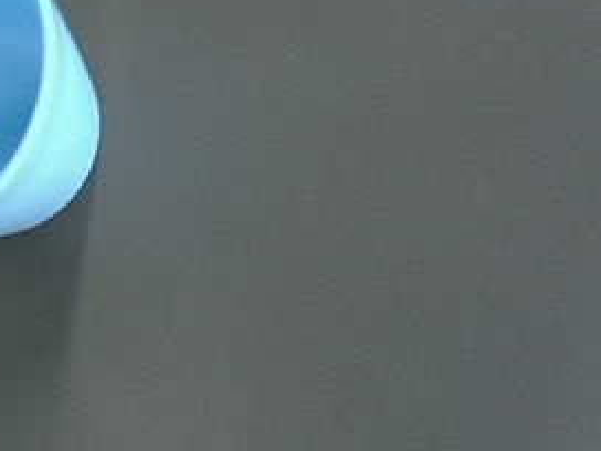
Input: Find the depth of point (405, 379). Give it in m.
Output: ~0.258 m
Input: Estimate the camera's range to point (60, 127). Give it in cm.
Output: ~20.4 cm
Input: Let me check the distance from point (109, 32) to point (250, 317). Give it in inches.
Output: ~3.3 in
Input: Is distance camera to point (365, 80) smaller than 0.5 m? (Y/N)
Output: Y
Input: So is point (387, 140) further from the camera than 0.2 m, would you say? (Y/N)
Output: Y
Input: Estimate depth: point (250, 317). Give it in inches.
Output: ~10.2 in
